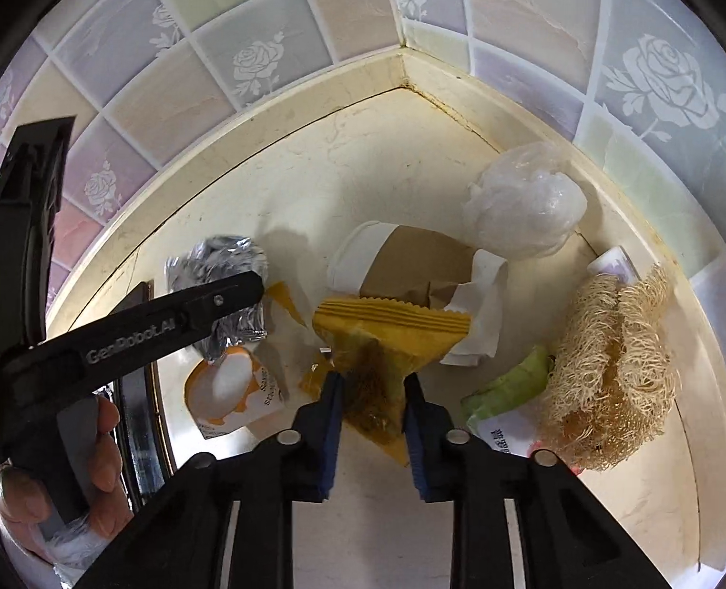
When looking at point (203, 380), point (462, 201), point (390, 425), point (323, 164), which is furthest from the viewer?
point (323, 164)

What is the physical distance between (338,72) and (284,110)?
0.198 feet

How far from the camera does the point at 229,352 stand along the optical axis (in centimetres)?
12.9

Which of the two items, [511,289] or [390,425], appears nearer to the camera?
[390,425]

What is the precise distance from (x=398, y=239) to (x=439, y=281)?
1.03 inches

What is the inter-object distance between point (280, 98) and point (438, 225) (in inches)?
7.30

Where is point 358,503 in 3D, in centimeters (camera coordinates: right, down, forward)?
(-0.2, 9.4, 10.9)

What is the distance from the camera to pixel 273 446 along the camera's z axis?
6.9 cm

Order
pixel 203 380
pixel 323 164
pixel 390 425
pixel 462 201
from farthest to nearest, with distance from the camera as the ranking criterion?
pixel 323 164
pixel 462 201
pixel 203 380
pixel 390 425

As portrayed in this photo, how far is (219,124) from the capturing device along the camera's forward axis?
0.212 m

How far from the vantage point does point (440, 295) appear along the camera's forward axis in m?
0.112

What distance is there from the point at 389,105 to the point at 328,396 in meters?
0.223

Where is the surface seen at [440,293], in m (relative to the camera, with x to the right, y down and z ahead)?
(0.030, -0.001, 0.112)

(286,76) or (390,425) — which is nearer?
(390,425)

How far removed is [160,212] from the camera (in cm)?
22.5

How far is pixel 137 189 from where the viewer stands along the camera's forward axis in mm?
219

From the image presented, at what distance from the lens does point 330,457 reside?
71 mm

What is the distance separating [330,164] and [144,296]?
0.183m

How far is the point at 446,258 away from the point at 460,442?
7.5 cm

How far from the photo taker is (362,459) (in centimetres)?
11.7

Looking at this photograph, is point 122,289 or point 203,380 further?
point 122,289

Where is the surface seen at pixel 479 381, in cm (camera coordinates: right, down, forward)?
(5.1, 3.8, 11.9)

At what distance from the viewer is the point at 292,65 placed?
0.196 metres
